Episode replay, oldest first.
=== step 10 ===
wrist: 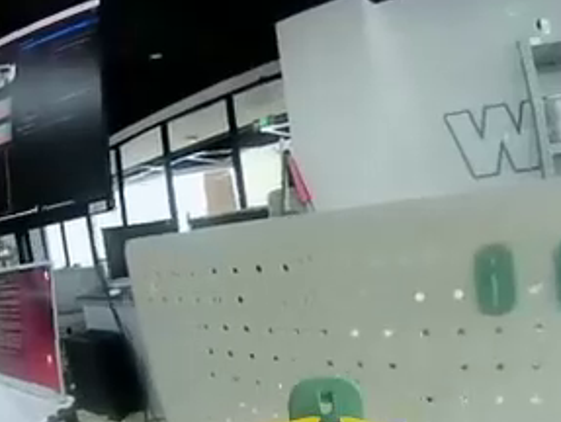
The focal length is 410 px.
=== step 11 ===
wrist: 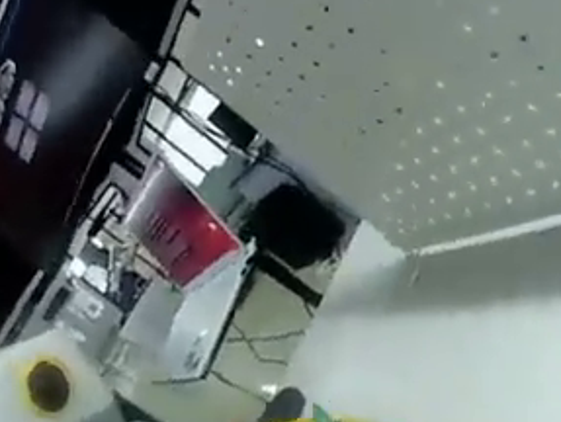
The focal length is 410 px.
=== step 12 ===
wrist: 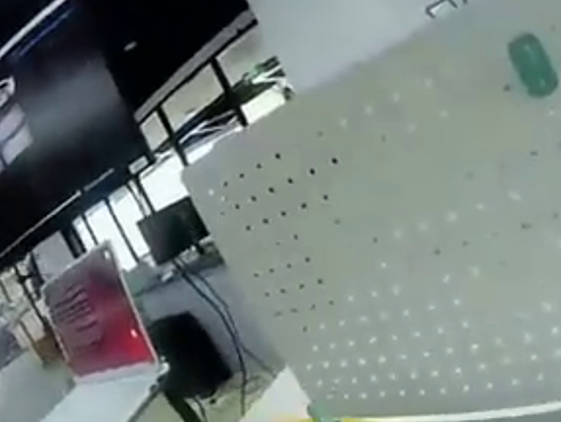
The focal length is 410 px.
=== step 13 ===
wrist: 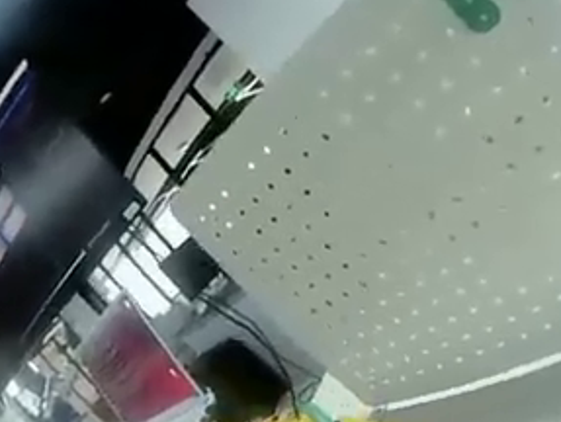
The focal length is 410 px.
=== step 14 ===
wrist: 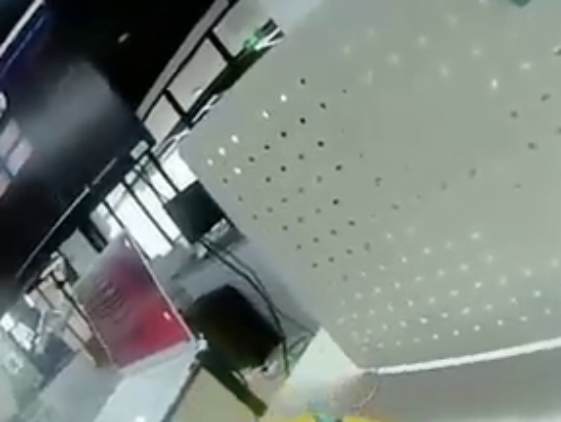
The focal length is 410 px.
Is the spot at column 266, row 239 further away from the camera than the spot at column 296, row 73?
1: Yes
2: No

1

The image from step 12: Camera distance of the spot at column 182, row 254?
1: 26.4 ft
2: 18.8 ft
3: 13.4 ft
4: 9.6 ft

4

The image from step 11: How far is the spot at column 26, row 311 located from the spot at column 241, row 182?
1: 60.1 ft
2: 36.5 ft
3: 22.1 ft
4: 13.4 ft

4

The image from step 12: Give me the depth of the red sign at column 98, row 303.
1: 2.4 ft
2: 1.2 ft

1

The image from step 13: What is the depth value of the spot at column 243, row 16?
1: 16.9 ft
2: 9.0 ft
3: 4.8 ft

2

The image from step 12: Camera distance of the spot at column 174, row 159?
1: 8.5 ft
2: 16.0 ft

2

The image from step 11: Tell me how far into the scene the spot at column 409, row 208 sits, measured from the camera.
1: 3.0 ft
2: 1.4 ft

2

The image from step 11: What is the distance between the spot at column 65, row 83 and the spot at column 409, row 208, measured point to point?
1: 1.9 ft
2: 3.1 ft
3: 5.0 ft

1

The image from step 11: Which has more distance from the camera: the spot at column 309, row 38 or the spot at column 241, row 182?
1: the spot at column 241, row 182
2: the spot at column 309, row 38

1

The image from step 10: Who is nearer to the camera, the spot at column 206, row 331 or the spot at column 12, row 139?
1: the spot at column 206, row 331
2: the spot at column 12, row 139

1

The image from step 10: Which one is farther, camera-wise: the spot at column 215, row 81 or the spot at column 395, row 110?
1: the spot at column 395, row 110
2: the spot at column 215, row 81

2

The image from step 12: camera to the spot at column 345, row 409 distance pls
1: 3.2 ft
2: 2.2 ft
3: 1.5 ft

3

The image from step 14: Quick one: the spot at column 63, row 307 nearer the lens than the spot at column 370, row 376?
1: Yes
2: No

2

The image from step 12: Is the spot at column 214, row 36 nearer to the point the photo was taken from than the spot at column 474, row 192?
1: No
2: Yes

1

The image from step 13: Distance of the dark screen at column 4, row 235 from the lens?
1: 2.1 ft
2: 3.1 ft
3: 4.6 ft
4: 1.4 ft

1

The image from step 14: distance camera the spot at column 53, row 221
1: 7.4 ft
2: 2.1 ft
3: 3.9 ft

2

